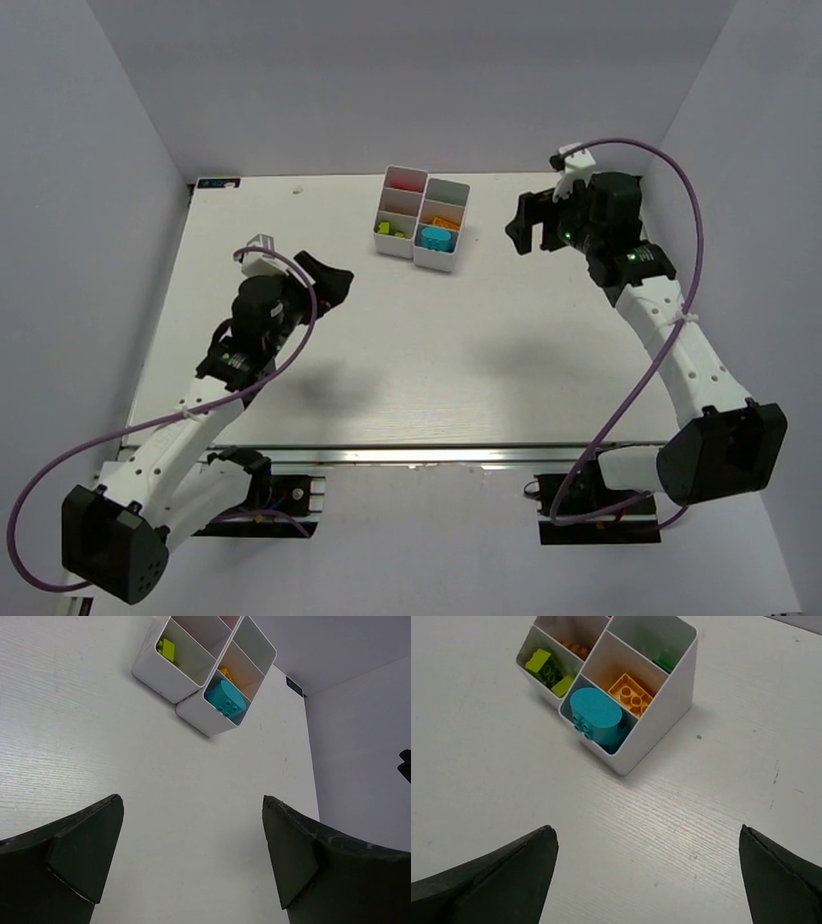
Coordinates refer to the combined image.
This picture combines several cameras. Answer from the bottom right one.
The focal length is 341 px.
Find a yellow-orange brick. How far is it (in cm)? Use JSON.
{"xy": [630, 693], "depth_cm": 40.4}
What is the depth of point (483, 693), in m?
0.492
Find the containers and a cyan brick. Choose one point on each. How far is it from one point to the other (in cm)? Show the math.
Containers: at (674, 679), depth ≈ 36.0 cm
Cyan brick: at (595, 712), depth ≈ 36.2 cm
Difference across the image ≈ 9.2 cm
Depth difference = 36.2 - 36.0 = 0.2 cm
Straight-line distance = √(difference across the image² + depth difference²) = √(9.2² + 0.2²) = 9.2 cm
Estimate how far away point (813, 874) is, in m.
0.093
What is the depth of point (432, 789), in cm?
45.5
